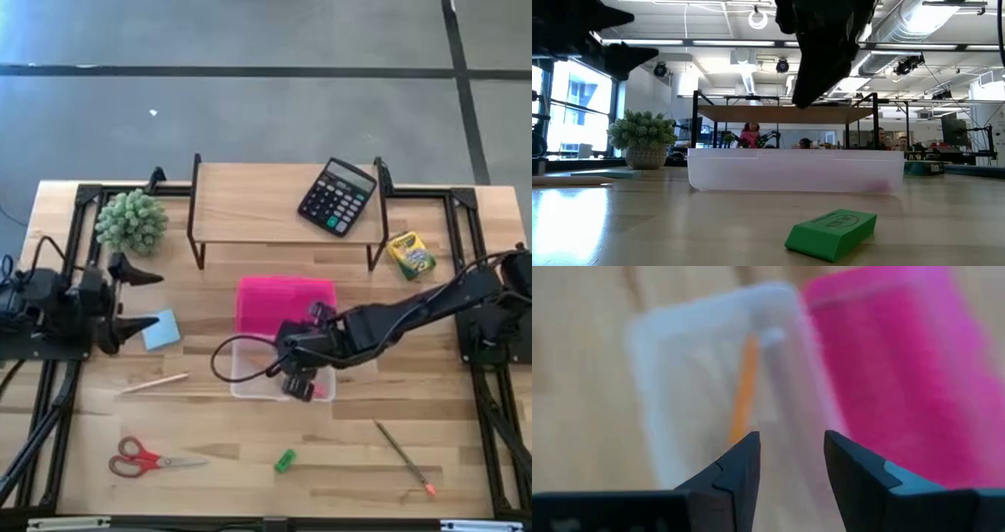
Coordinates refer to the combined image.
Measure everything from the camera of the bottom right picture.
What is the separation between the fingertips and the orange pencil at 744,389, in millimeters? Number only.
116
